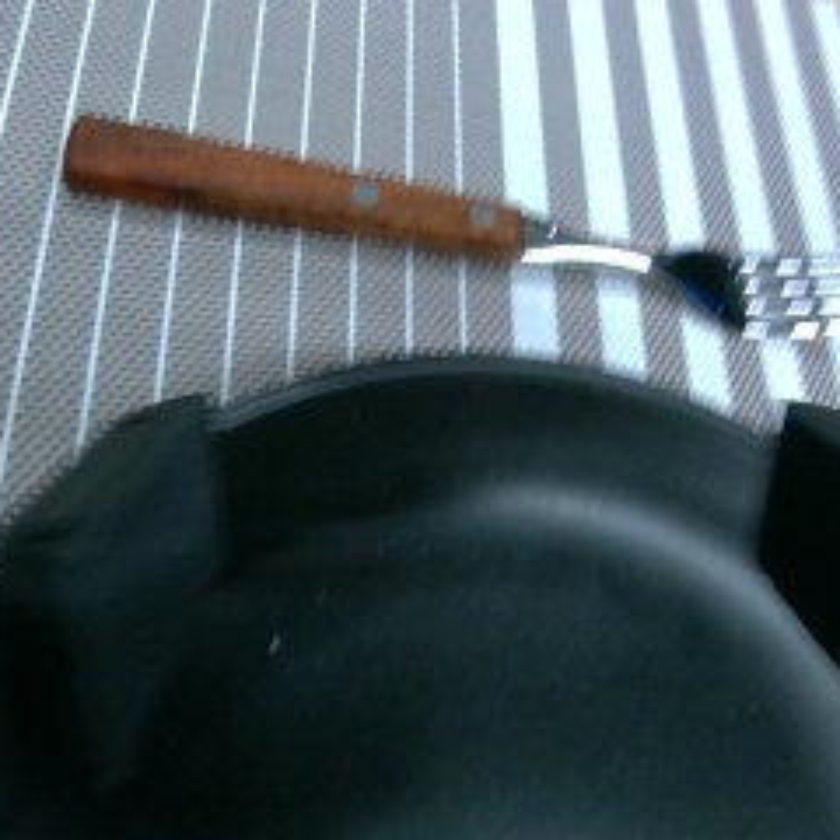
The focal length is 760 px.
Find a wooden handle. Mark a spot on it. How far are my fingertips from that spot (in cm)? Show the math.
Where the fingertips would meet: at (485, 470), depth ~ 11.4 cm
Wooden handle: at (159, 166), depth ~ 15.6 cm
Forward = object depth - fingertip depth = 15.6 - 11.4 = 4.2 cm
Right of the fingertips ~ -6.3 cm
Down from the fingertips ~ -6.0 cm
Distance = sqrt(forward**2 + right**2 + down**2) = sqrt(4.2**2 + (-6.3)**2 + (-6.0)**2) = 9.7 cm
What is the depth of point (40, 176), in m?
0.158
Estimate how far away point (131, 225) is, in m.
0.160
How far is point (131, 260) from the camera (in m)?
0.157
